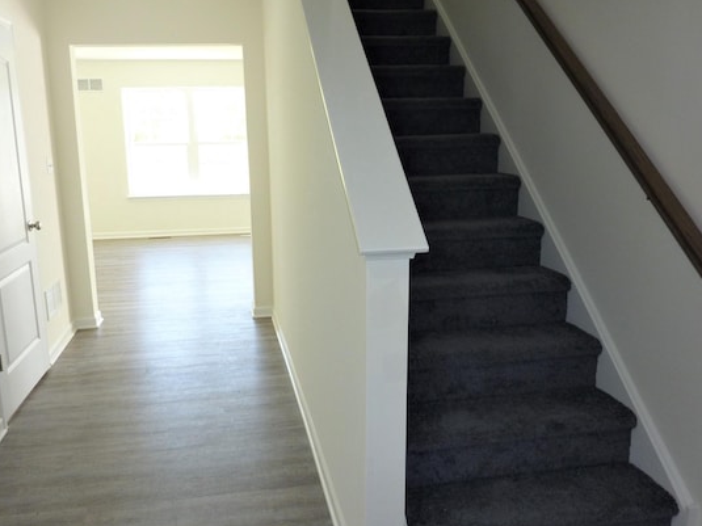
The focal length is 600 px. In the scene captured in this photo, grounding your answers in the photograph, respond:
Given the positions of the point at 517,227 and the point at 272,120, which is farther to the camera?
the point at 272,120

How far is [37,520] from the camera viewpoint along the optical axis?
2254mm

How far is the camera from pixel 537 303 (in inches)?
98.0

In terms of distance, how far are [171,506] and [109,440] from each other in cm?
70

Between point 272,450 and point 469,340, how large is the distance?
1071 mm

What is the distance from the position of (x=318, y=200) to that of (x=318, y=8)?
760mm

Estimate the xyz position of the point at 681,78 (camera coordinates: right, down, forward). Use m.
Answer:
(1.00, -0.56, 1.84)

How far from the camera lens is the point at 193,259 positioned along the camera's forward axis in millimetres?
6932

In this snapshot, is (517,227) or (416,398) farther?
(517,227)

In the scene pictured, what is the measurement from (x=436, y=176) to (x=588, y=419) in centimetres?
130

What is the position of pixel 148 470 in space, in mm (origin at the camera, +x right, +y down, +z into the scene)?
(-877, 900, 2596)

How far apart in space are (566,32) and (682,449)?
5.33 ft

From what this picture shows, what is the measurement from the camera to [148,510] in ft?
7.58

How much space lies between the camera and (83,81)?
7.80m

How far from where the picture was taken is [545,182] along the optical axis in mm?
2632

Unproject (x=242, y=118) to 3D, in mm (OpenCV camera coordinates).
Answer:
(-1541, -2040, 8509)

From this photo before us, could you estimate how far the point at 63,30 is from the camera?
4.09 metres

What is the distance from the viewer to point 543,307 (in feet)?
8.17

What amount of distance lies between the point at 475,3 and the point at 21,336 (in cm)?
302

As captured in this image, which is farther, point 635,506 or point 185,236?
point 185,236

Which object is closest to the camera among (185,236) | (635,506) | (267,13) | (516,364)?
(635,506)

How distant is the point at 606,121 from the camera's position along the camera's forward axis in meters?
2.06

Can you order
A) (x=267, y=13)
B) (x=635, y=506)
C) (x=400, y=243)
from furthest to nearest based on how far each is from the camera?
1. (x=267, y=13)
2. (x=635, y=506)
3. (x=400, y=243)
